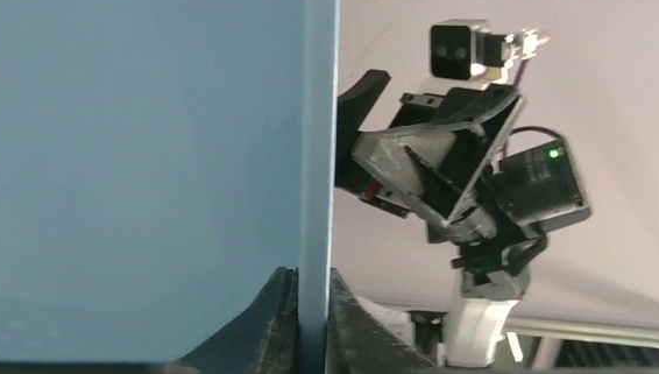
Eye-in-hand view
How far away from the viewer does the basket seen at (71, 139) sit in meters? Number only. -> 0.190
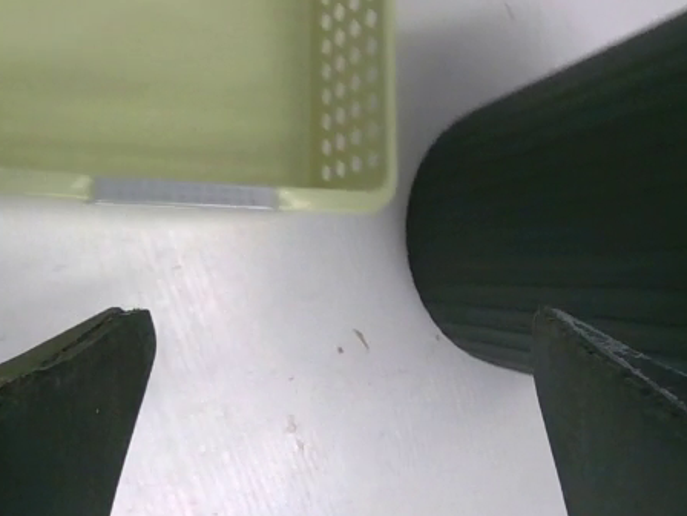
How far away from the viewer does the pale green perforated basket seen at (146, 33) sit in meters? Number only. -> 0.362
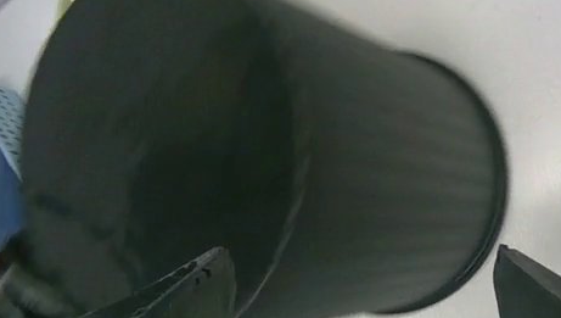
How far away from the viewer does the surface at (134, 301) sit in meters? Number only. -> 0.107
